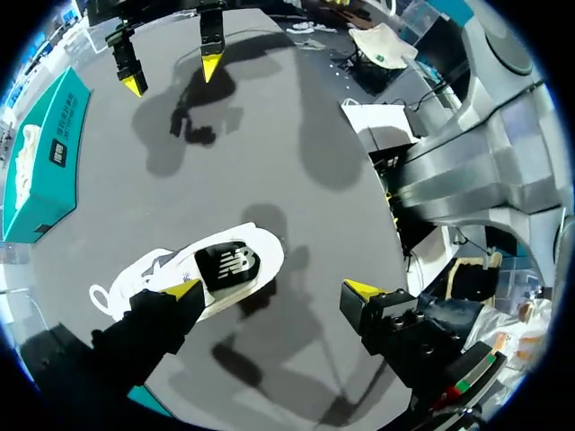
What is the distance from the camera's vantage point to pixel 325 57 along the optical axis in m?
1.354

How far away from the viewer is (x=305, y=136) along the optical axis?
1.071ft

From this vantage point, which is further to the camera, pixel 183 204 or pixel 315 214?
pixel 315 214

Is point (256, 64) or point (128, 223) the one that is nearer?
point (128, 223)

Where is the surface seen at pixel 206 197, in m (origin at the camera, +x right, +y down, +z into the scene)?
(-0.116, -0.027, 0.280)

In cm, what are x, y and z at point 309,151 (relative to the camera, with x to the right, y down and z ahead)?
(5.0, -11.3, 32.3)

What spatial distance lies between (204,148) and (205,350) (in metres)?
0.343

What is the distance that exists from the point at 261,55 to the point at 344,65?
5.405 ft

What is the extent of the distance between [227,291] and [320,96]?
403 mm

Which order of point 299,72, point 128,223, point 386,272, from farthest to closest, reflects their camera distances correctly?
point 299,72
point 386,272
point 128,223

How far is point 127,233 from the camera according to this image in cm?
24.2

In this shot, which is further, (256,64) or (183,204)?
(256,64)

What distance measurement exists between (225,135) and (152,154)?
138mm

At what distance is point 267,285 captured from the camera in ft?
0.913

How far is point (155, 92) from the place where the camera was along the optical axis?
0.928 ft

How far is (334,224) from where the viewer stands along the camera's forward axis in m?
0.312

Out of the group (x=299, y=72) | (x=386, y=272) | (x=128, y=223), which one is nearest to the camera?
(x=128, y=223)

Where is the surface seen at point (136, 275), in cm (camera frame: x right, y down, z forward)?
(-20.0, 8.4, 19.7)

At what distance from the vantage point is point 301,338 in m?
0.274

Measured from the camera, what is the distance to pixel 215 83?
1.017 feet

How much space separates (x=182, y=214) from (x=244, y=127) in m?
0.182

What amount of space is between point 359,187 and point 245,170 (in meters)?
0.208

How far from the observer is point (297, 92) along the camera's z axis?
0.340 meters
